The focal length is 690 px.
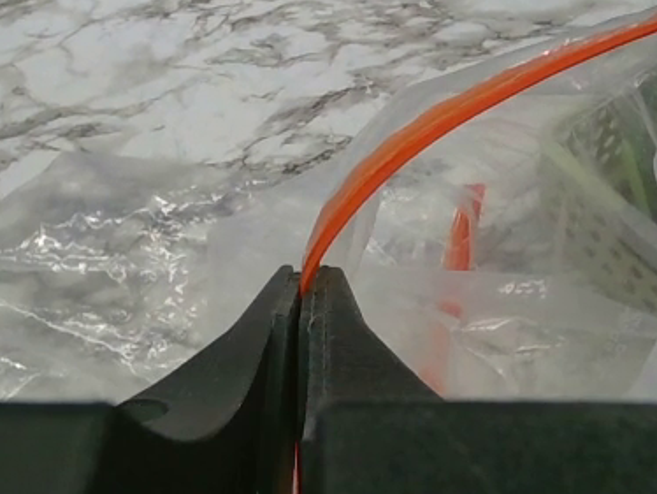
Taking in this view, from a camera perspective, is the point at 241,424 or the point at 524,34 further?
the point at 524,34

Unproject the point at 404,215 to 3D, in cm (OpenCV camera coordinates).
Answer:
(4.5, -1.9, 40.4)

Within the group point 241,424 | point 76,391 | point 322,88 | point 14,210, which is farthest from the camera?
point 322,88

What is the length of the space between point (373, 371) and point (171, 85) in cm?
47.9

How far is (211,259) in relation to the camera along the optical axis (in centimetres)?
43.1

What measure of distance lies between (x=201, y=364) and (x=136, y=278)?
34.8 cm

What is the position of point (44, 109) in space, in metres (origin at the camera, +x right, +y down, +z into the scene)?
(-0.216, -0.105, 0.520)

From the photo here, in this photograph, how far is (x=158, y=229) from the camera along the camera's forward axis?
44.7 centimetres

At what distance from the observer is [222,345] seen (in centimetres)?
10.0

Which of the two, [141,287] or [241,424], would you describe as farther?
[141,287]

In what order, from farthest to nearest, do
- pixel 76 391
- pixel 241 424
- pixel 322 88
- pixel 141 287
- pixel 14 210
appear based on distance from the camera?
pixel 322 88, pixel 14 210, pixel 141 287, pixel 76 391, pixel 241 424

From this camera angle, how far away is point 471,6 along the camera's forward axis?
0.566 meters

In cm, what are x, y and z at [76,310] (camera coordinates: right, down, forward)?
(-15.0, 3.7, 41.6)

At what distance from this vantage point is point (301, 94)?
0.514 metres

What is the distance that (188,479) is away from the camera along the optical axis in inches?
1.83

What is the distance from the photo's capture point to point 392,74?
52.0cm

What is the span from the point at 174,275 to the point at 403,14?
298mm

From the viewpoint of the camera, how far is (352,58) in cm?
53.5

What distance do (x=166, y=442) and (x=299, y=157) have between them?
0.440 metres

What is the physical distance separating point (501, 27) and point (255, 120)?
21.8 centimetres

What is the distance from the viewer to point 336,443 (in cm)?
3.3

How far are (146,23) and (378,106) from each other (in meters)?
0.224

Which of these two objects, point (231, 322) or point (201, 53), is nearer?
point (231, 322)
